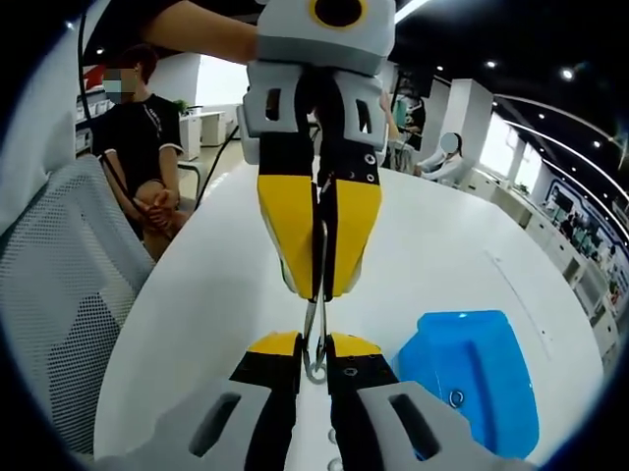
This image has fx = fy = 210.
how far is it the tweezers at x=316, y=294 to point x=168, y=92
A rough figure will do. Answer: The distance is about 5.17 metres.
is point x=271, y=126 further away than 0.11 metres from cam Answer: No.
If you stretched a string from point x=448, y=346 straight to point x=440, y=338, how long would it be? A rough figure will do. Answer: 0.03 metres
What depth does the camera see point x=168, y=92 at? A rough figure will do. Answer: I'd estimate 2.69 metres.
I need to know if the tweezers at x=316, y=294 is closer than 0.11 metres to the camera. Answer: Yes.
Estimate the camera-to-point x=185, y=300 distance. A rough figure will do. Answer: Depth: 0.17 metres.
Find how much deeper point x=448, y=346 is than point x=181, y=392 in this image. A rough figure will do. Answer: Point x=448, y=346 is farther by 0.06 metres.
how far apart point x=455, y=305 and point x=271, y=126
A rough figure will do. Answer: ~0.27 metres
